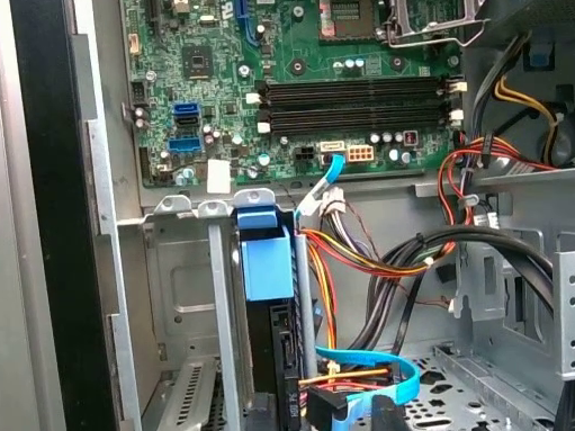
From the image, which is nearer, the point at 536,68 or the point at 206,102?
the point at 206,102

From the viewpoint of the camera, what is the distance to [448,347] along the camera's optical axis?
1.192 feet

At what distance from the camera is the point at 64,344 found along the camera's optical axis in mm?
168

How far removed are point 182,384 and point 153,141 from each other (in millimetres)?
173

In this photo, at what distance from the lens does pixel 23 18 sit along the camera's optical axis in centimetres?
16.5

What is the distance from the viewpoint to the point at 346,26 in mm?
337

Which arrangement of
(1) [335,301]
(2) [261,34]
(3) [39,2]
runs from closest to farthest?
1. (3) [39,2]
2. (2) [261,34]
3. (1) [335,301]

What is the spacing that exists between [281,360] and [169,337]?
173 mm

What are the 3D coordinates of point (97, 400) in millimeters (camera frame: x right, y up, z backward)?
(-74, -72, -170)

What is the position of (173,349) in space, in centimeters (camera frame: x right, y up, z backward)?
(-8.9, -10.5, -34.3)

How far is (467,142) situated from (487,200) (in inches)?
2.05

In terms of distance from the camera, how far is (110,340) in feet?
0.576

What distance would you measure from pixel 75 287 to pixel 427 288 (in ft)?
0.916

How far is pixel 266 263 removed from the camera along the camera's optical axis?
192mm

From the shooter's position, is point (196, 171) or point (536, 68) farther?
point (536, 68)

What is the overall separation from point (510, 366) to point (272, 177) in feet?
0.715

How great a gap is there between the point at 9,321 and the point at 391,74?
34.6cm

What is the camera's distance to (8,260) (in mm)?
334

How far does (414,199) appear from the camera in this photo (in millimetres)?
359

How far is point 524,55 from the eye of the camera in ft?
1.183

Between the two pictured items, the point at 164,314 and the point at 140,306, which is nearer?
the point at 140,306

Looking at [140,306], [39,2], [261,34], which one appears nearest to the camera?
[39,2]

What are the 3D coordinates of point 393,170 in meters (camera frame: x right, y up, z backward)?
(0.082, 0.034, -0.346)
